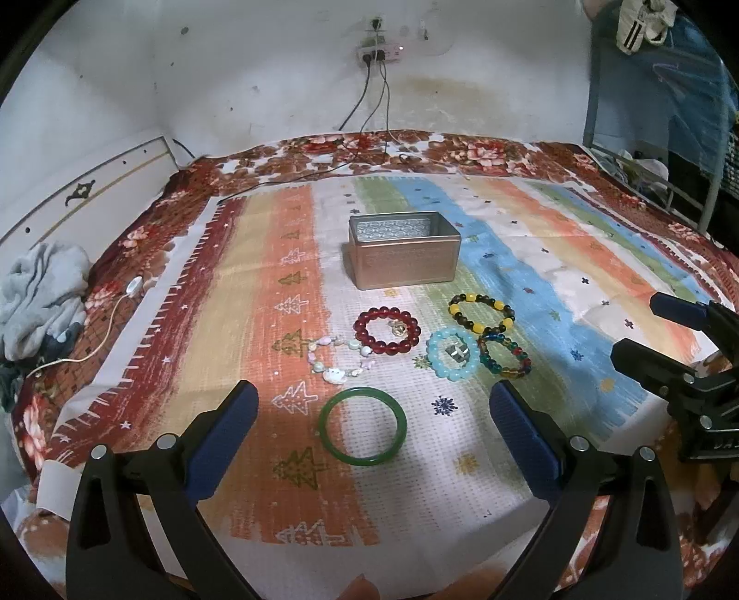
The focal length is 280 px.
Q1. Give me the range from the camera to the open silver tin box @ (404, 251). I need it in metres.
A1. 0.353 m.

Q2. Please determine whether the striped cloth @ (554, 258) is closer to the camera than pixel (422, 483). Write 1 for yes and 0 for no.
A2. 0

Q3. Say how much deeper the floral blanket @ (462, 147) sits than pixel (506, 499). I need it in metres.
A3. 0.800 m.

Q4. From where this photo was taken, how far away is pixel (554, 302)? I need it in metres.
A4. 0.348 m.

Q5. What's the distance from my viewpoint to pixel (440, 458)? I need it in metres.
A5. 0.204 m.

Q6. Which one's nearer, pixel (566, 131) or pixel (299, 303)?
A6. Pixel (299, 303).

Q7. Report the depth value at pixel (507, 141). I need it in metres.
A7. 1.003 m.

